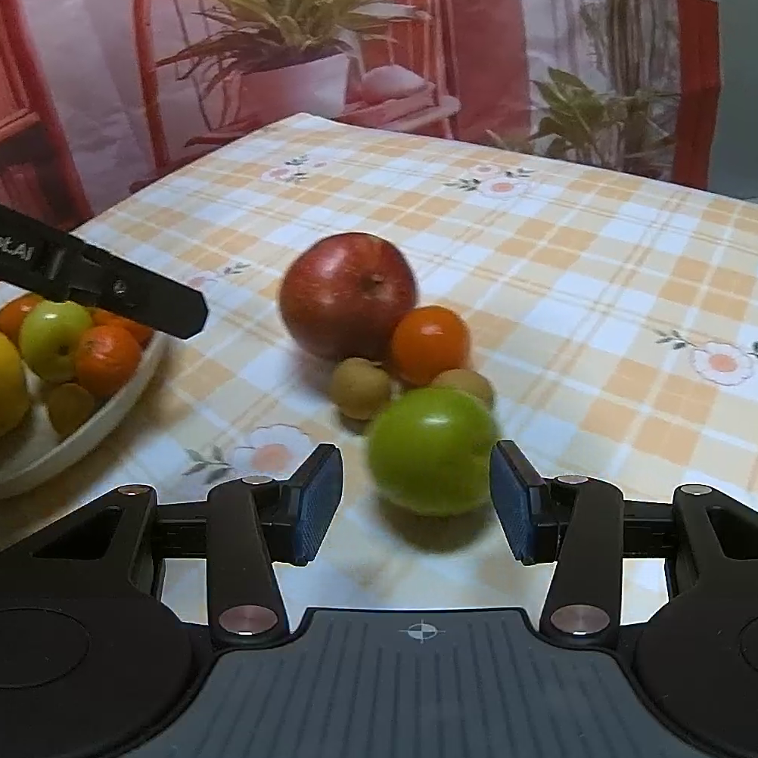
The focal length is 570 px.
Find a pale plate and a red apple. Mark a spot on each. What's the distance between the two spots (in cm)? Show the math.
Pale plate: pixel (1, 457), depth ≈ 24.1 cm
Red apple: pixel (346, 293), depth ≈ 24.1 cm
Difference in the image plane ≈ 21.5 cm
Depth difference = 24.1 - 24.1 = 0.0 cm
Distance = sqrt(difference in the image plane^2 + depth difference^2) = sqrt(21.5^2 + 0.0^2) = 21.5 cm
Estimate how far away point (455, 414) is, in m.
0.18
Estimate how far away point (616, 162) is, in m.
0.86
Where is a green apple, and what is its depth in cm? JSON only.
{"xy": [52, 330], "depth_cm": 26.0}
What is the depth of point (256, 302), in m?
0.33
